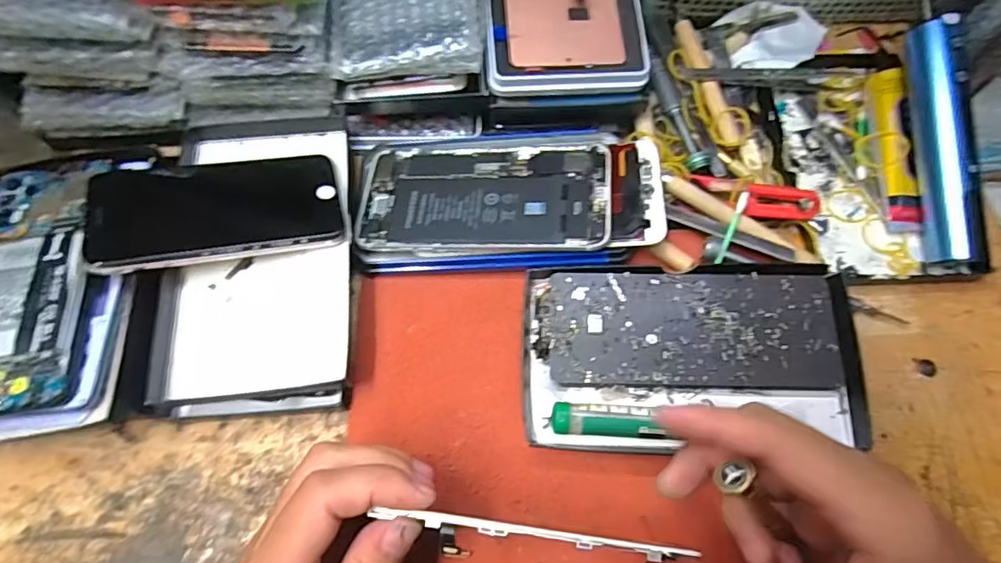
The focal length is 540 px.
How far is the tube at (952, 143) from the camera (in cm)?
33.7
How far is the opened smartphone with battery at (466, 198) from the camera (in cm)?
33.9
